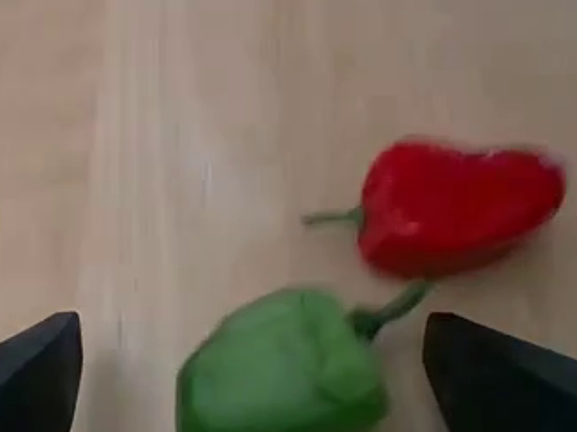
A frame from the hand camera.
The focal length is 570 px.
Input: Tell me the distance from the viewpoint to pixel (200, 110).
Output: Approx. 14.1 cm.
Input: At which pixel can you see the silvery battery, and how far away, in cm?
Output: Not found.
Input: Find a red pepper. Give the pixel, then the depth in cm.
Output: (456, 205), 10.8 cm
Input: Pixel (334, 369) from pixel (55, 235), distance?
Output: Approx. 7.3 cm.
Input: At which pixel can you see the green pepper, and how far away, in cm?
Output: (279, 374), 9.2 cm
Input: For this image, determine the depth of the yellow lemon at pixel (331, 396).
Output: Yellow lemon not visible.
